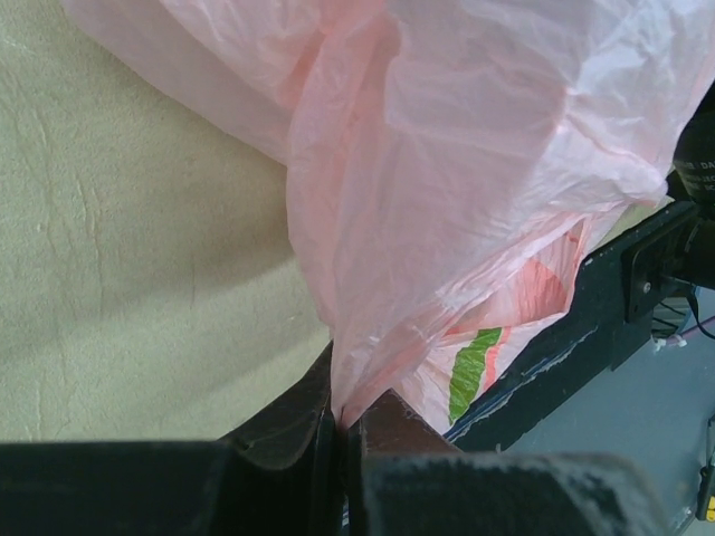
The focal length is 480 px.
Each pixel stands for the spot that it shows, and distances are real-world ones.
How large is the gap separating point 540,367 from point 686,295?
0.622 ft

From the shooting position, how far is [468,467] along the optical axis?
33 mm

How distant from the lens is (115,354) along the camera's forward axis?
183mm

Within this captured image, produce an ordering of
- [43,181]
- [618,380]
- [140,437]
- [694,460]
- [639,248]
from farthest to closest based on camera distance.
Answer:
[694,460] > [618,380] > [639,248] > [140,437] > [43,181]

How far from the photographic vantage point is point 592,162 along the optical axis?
105mm

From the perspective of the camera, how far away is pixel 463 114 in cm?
10.2

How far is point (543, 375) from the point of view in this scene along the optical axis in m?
0.346

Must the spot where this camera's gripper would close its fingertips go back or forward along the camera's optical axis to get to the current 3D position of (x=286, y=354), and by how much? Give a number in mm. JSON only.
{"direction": "forward", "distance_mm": 78}

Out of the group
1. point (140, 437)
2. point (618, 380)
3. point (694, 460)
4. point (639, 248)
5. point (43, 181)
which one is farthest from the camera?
point (694, 460)

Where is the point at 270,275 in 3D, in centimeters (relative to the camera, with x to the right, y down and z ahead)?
(-3.7, 0.3, 21.0)

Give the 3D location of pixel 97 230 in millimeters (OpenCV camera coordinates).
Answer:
(-90, -13, 169)

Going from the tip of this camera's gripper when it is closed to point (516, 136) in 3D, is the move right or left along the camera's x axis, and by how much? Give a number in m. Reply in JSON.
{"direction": "right", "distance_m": 0.036}

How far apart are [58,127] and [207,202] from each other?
0.052 m

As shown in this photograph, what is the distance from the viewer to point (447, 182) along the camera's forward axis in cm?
10.3

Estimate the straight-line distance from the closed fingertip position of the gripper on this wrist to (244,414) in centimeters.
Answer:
9.8

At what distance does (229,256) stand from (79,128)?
68 mm

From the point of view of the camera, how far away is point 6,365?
164 mm

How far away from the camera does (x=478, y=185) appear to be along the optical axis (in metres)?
0.102

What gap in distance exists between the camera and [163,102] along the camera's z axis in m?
0.169

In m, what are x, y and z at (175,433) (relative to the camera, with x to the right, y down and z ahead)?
(-0.077, 0.071, 0.206)

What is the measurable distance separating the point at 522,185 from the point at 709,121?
99 millimetres

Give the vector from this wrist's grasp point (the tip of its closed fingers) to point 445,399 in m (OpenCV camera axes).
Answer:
(0.028, 0.013, -0.008)

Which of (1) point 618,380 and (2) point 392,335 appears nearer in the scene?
(2) point 392,335

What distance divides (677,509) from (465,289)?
30.69 inches

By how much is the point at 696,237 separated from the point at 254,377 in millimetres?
386

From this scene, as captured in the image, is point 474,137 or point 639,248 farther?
point 639,248

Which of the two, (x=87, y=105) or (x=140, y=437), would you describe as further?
(x=140, y=437)
